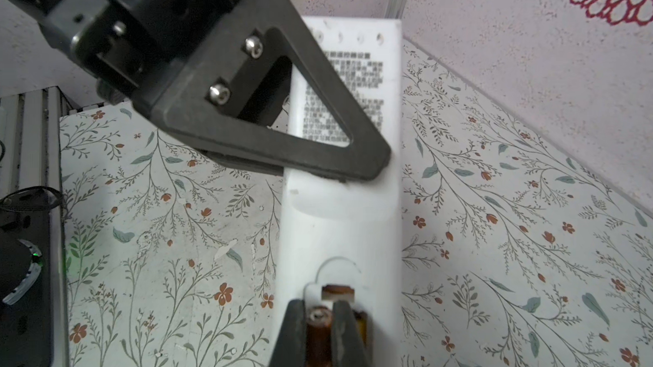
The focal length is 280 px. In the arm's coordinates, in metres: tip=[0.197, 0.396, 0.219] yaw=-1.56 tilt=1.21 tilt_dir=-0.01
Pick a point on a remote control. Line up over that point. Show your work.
Remote control: pixel (338, 225)
Going straight down, the gripper lands at: (316, 316)
Gap right in the image ≈ 0.008 m
Gap up in the image ≈ 0.026 m
Image right, in the arm's axes = (cos(yaw), sin(yaw)) = (cos(-1.56), sin(-1.56)) = (0.011, -1.000)
Image up, in the arm's axes = (-sin(yaw), cos(yaw)) = (1.000, 0.011)
Move = gap right * image right + gap up * image up = 0.008 * (0.011, -1.000) + 0.026 * (1.000, 0.011) = (0.026, -0.008) m
New position = tip + move = (0.197, 0.396) + (0.026, -0.008) = (0.223, 0.388) m
Distance to move = sqrt(0.026^2 + (-0.008)^2) = 0.027 m
Lined up before the move (within 0.02 m)? 0.027 >= 0.02, so no
